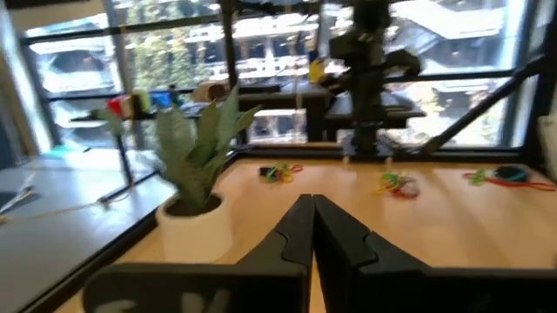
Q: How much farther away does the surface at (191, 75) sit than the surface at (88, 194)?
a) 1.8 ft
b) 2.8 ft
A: a)
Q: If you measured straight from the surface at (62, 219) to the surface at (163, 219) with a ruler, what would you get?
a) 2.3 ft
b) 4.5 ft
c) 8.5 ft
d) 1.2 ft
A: c)
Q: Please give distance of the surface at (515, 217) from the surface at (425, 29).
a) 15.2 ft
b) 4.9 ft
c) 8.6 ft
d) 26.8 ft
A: c)
